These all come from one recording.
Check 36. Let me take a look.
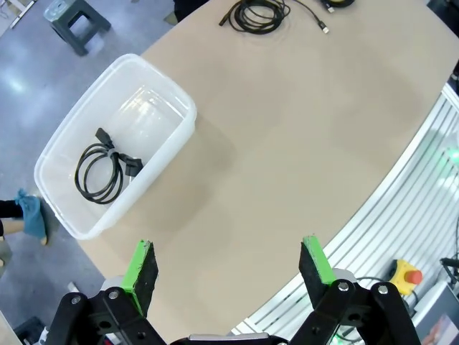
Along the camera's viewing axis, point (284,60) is 532 mm out.
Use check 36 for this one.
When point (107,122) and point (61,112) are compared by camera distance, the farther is point (61,112).
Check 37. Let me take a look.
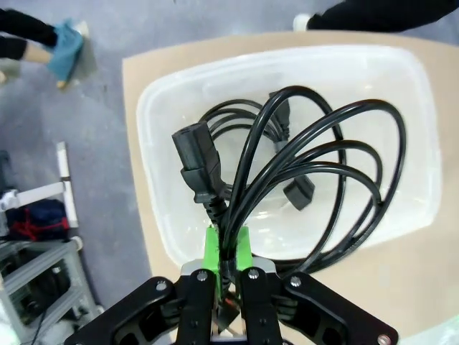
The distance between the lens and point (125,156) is 1295 mm.
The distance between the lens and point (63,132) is 1306 mm.
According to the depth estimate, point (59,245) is 1209 mm from the camera.
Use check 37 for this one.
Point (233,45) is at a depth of 345 mm.
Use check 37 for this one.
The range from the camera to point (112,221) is 1345 mm.
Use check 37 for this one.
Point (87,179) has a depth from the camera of 1326 mm.
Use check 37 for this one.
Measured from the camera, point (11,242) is 1261 mm away.
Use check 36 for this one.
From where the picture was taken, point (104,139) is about 512 mm away.
